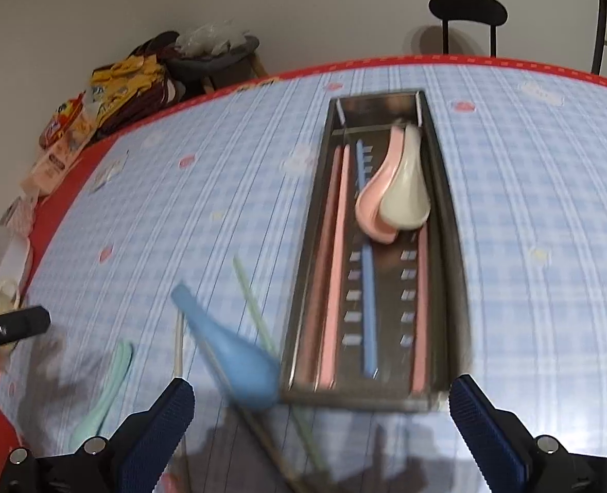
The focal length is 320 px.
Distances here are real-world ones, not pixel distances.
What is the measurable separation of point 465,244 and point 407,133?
0.393 ft

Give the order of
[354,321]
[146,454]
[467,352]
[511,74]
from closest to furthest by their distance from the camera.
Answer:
[146,454] → [467,352] → [354,321] → [511,74]

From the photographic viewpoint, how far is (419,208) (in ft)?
0.703

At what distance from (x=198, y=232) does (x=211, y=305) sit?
9.1 cm

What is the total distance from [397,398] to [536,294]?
12.7cm

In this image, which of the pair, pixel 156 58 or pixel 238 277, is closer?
pixel 238 277

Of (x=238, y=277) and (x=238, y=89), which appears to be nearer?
(x=238, y=277)

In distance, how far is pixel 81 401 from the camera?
0.230 meters

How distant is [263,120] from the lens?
1.322ft

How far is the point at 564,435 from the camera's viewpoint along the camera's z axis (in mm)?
112

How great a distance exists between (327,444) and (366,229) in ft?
0.463

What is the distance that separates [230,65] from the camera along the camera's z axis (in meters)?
0.922

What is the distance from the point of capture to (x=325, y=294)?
8.33 inches

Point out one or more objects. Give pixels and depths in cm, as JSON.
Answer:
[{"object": "table", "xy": [553, 234], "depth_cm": 18.9}, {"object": "long steel tray", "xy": [450, 234], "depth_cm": 17.2}]

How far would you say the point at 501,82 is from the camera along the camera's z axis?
32.8 cm

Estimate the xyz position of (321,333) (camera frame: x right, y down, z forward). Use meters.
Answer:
(0.011, 0.055, 0.194)

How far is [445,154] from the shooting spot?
0.269 meters

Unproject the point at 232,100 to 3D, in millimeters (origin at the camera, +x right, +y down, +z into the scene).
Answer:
(-119, -247, 485)
